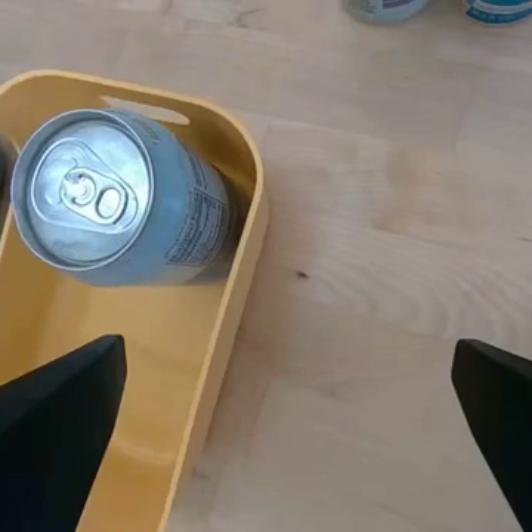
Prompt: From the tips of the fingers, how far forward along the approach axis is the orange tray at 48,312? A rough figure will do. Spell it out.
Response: Seventeen centimetres.

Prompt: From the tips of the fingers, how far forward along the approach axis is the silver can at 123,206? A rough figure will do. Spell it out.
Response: Six centimetres.

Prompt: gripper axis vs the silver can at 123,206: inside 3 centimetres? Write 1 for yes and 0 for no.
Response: 0

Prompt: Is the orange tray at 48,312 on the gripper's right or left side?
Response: Left.

